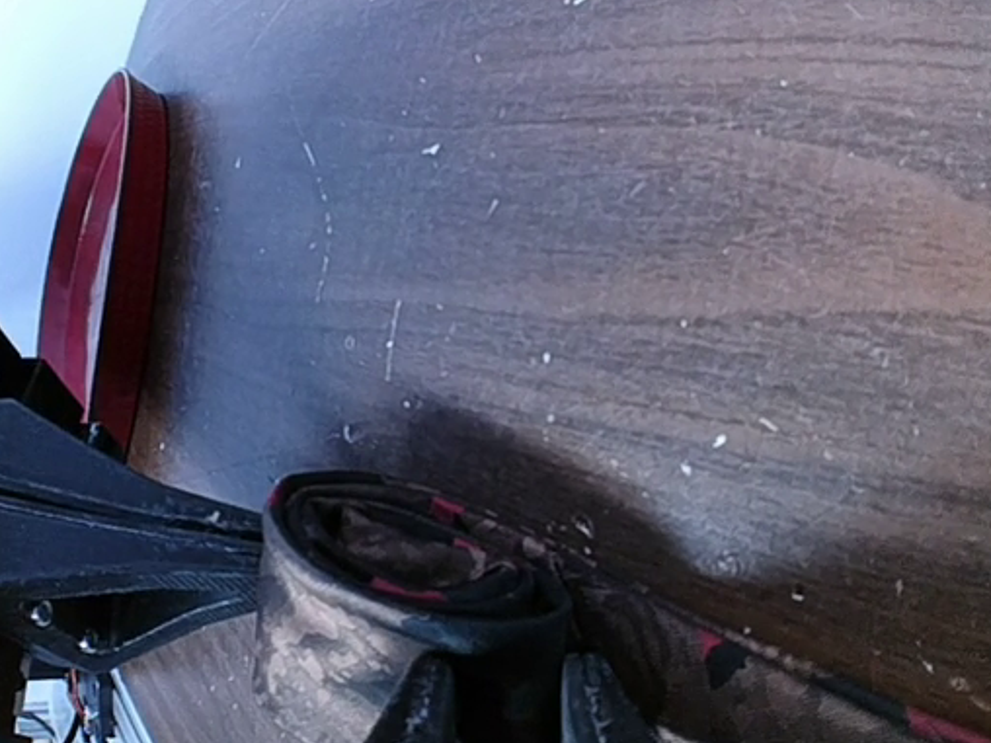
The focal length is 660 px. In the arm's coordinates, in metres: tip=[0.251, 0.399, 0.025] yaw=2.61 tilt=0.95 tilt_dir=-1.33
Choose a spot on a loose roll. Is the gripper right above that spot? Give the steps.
Loose roll: pixel (377, 617)
Spot straight below the gripper: (509, 685)
Gap right in the picture ≈ -0.007 m
Gap up in the picture ≈ 0.012 m
Picture right, in the arm's axes = (cos(yaw), sin(yaw)) = (cos(2.61), sin(2.61)) = (-0.862, 0.507)
Picture up, in the arm's axes = (-sin(yaw), cos(yaw)) = (-0.507, -0.862)
Move = gap right × picture right + gap up × picture up = -0.007 × (-0.862, 0.507) + 0.012 × (-0.507, -0.862) = (0.000, -0.014) m
Target = tip + move = (0.251, 0.399) + (0.000, -0.014) = (0.251, 0.385) m
Distance to move = √(0.000² + (-0.014)²) = 0.014 m
Lined up (within 0.02 m)? 0.014 < 0.02, so yes
